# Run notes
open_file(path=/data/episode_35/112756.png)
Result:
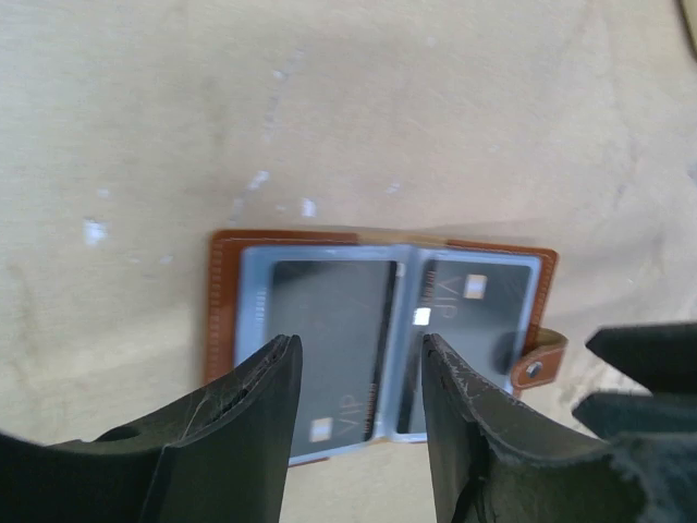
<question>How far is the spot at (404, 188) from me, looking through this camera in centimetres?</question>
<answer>19.5</answer>
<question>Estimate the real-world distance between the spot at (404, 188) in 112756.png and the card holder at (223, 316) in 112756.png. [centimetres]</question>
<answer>8.7</answer>
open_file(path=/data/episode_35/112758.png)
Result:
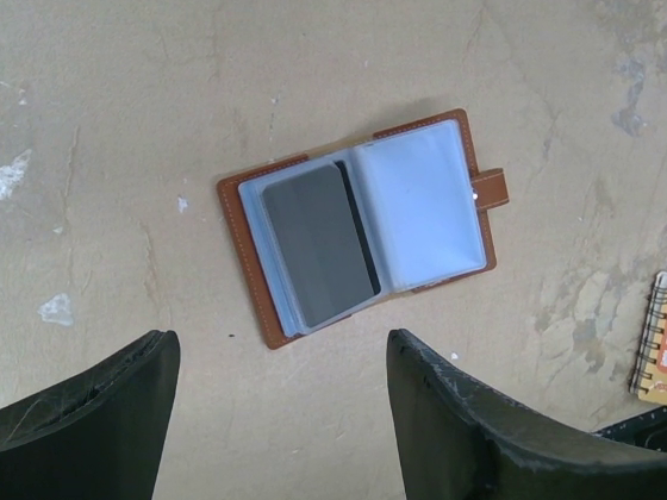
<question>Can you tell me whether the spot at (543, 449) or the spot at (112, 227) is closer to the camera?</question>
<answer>spot at (543, 449)</answer>
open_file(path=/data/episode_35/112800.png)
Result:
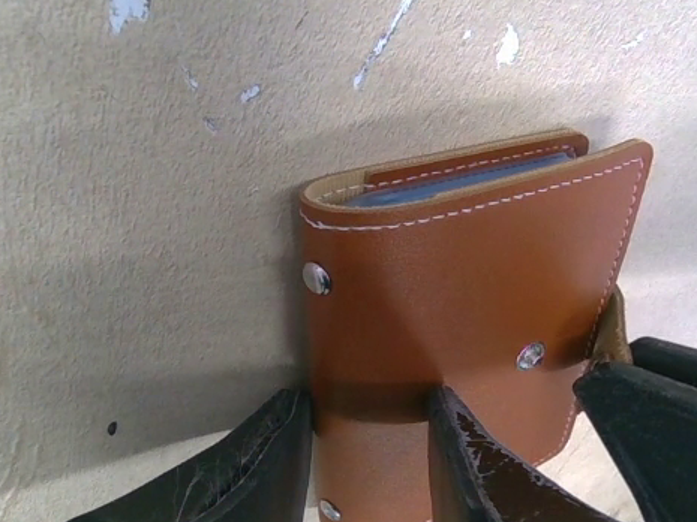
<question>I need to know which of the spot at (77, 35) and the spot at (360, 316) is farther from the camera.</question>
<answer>spot at (360, 316)</answer>
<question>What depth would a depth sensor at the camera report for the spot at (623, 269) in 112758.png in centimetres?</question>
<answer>41.8</answer>
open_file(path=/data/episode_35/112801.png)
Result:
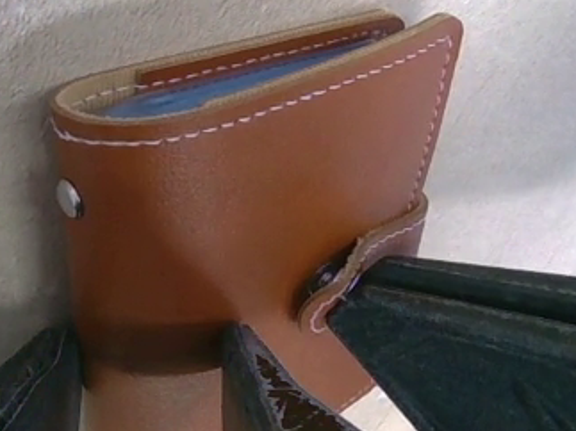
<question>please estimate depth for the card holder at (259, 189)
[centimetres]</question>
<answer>12.8</answer>
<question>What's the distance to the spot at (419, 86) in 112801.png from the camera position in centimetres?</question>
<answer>14.2</answer>
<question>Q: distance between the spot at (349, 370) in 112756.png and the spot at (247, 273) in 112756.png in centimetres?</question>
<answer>6.2</answer>
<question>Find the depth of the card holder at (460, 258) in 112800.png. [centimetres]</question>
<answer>12.4</answer>
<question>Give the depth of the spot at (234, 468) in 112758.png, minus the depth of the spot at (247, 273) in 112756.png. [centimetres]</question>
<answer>14.0</answer>
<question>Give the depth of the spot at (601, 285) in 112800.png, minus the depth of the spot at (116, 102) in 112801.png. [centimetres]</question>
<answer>3.5</answer>
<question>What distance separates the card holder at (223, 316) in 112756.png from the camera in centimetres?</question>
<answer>16.9</answer>
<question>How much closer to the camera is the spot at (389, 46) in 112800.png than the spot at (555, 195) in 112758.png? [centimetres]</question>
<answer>26.7</answer>
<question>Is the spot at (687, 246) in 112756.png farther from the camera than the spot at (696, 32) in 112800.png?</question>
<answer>Yes.</answer>
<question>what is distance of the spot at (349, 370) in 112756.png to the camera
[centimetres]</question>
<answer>19.5</answer>
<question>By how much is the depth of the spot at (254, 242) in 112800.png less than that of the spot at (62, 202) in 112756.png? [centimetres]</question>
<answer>2.3</answer>
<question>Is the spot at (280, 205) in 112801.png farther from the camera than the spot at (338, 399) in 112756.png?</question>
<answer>No.</answer>
